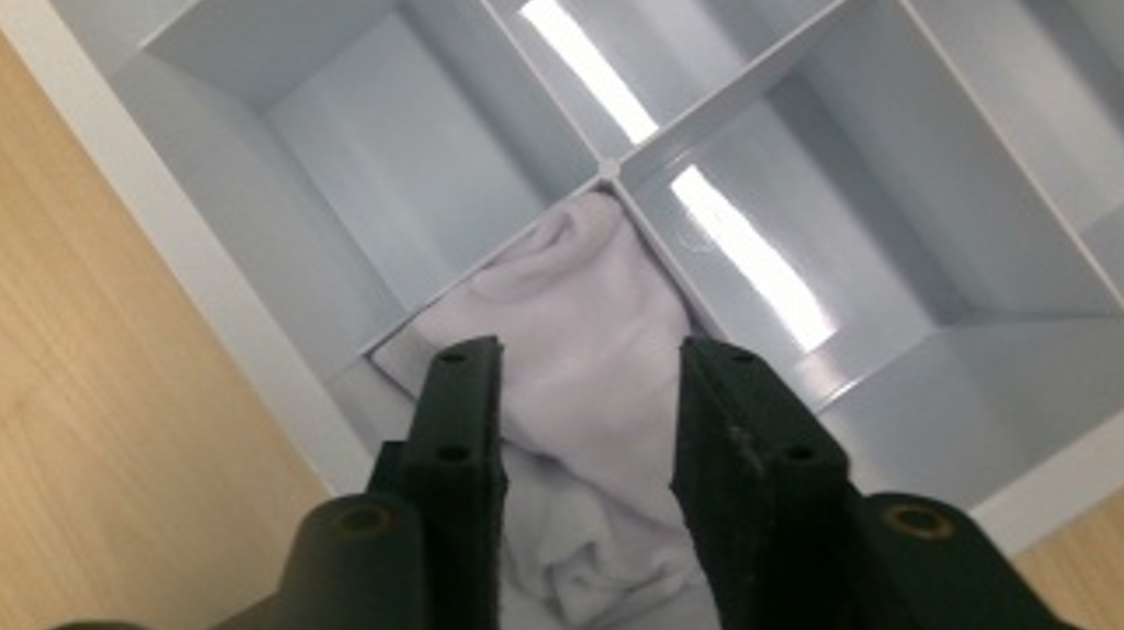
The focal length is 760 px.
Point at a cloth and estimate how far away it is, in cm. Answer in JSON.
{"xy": [572, 299], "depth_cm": 14.3}
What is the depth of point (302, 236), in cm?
16.0
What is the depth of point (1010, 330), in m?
0.16
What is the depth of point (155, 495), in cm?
20.6
